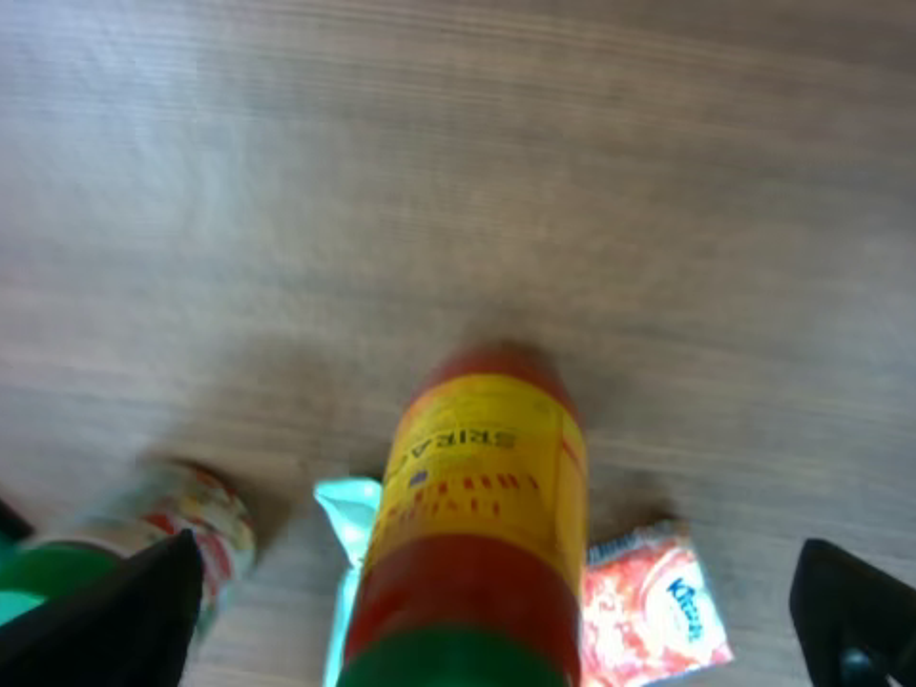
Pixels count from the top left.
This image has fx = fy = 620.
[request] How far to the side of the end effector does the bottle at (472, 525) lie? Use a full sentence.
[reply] The lateral shift required before the jaws line up with the bottle at (472, 525) is 0.5 cm left.
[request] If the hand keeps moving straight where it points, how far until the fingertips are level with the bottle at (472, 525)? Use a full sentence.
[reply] The forward distance from the fingertips along the approach axis to the bottle at (472, 525) is 2.6 cm.
